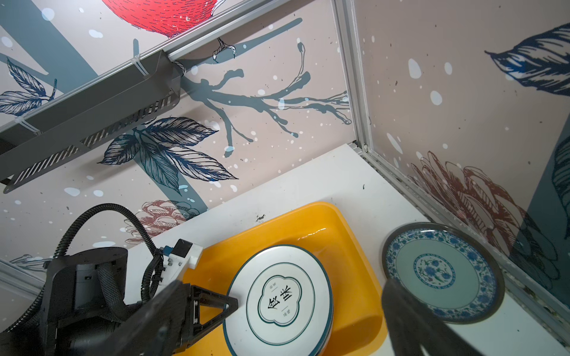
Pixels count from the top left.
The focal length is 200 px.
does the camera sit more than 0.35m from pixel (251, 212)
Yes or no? Yes
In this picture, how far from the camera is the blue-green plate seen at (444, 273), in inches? 12.4
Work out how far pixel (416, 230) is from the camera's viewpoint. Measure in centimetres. 36.9
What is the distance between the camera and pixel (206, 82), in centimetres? 51.5
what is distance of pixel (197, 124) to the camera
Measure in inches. 22.1
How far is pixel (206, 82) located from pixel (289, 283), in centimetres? 48.0
